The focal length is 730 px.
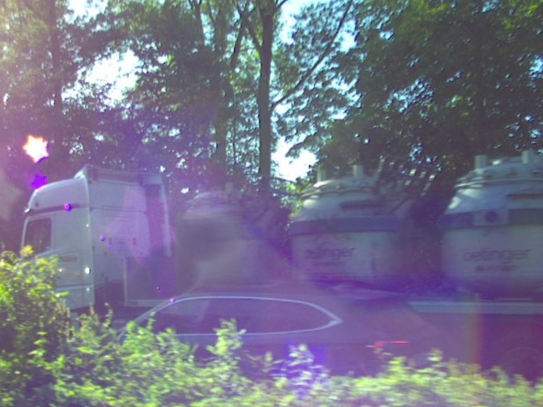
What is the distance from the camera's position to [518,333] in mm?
6367

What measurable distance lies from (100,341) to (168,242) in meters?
8.90

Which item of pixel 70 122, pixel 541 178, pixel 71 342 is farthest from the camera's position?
pixel 70 122

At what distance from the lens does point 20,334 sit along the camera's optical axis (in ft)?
16.4

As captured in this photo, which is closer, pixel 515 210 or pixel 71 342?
pixel 71 342

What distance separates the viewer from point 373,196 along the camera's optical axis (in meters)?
12.8

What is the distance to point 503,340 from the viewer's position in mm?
6486

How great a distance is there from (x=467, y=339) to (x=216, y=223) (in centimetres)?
895

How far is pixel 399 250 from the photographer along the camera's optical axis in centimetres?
1127

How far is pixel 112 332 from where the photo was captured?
4.85 m

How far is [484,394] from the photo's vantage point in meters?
6.58

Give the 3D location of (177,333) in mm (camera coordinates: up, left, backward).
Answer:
(-835, 621, -4726)

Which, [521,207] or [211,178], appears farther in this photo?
[211,178]

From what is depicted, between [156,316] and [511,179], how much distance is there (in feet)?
25.3

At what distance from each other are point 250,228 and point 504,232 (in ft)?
12.9

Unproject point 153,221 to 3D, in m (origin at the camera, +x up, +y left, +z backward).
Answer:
(-0.31, 2.16, -13.13)

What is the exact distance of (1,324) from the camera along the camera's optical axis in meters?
5.02

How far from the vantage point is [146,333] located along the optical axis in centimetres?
471

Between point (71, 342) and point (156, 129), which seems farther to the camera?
point (156, 129)

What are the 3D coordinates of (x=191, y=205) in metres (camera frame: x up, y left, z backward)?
(-0.03, 1.63, -14.64)

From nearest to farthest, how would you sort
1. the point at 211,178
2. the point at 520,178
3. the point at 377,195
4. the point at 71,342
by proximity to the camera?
the point at 71,342 → the point at 520,178 → the point at 377,195 → the point at 211,178

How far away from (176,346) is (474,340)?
3030 millimetres

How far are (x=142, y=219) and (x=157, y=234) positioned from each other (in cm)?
45
